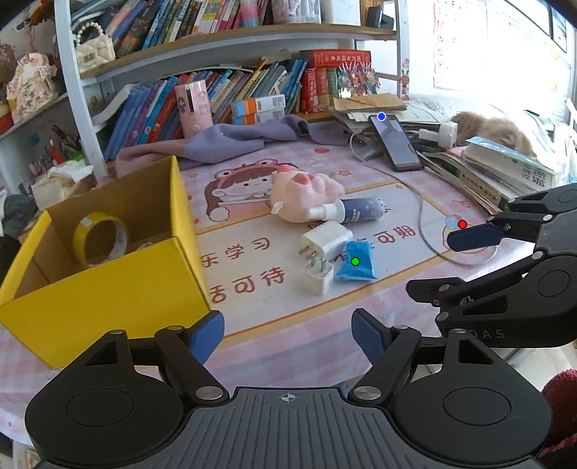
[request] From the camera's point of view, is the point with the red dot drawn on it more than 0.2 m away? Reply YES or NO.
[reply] YES.
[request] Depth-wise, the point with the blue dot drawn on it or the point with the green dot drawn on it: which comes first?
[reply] The point with the green dot drawn on it.
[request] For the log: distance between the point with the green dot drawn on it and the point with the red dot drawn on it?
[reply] Approx. 0.216 m.
